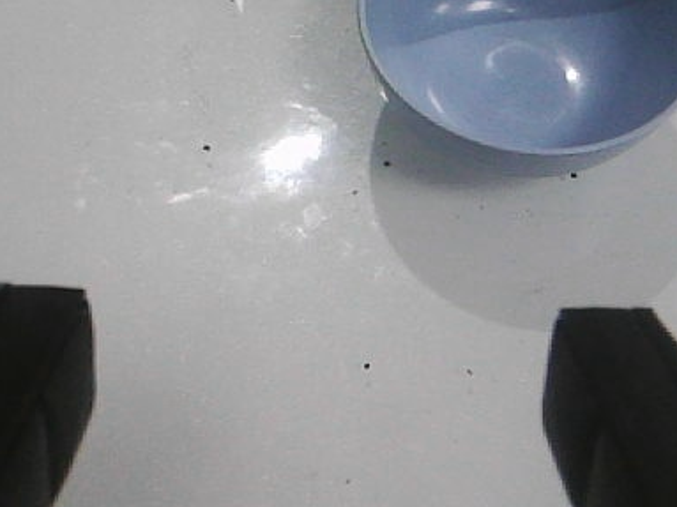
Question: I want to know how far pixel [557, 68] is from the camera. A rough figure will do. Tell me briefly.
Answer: Seen from the camera, pixel [557, 68] lies at a depth of 384 millimetres.

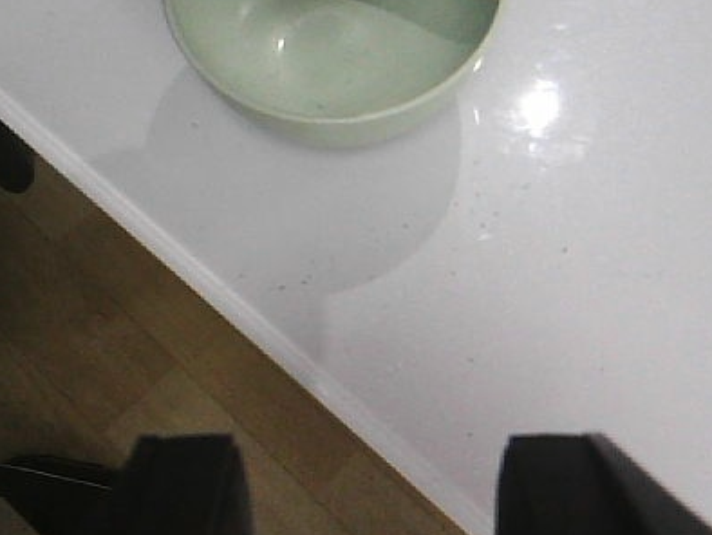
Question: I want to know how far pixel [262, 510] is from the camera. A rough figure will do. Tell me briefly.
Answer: Seen from the camera, pixel [262, 510] lies at a depth of 1076 millimetres.

